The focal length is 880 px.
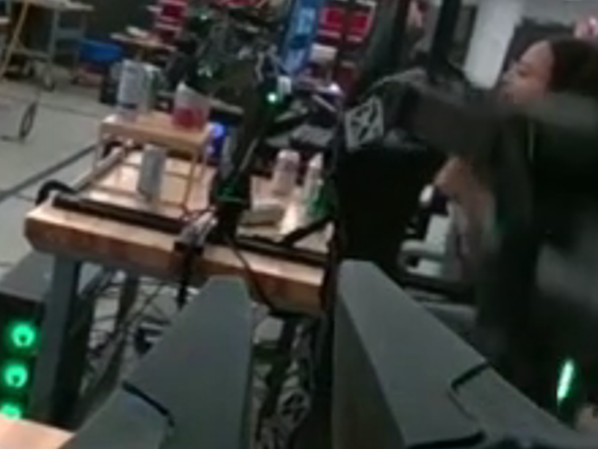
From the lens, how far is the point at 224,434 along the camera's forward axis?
67 millimetres

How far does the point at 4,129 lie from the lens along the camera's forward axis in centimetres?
596.4

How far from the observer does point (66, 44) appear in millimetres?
5876

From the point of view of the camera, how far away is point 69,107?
6097 mm

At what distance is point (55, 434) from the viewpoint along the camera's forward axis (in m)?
0.966

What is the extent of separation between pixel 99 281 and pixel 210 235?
19.71 inches

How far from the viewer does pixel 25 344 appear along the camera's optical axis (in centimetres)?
231.1

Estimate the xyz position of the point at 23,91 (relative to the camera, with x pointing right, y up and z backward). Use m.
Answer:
(-2.003, 0.961, -6.125)

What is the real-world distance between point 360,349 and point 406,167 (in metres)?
0.650

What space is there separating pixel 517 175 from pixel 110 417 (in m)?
0.460

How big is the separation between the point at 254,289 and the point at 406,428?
5.635ft

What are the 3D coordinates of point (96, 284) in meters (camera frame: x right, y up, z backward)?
(-0.527, -0.154, -2.236)

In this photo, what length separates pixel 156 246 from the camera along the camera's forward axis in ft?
5.935

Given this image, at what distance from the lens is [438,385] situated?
0.256 feet

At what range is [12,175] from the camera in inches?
199.36

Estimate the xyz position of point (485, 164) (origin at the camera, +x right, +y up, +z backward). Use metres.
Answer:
(0.107, 0.036, -0.540)
